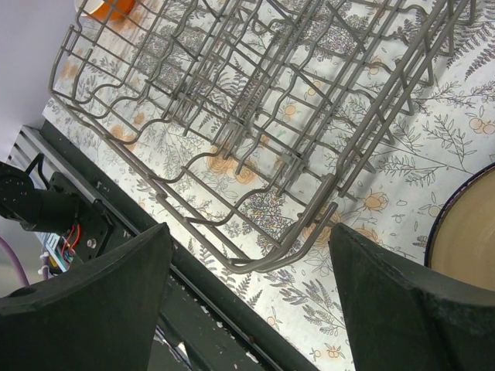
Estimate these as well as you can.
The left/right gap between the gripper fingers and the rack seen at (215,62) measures 46 mm to the left.
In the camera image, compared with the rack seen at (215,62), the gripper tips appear lower.
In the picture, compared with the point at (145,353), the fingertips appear higher.
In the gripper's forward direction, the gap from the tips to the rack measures 319 mm.
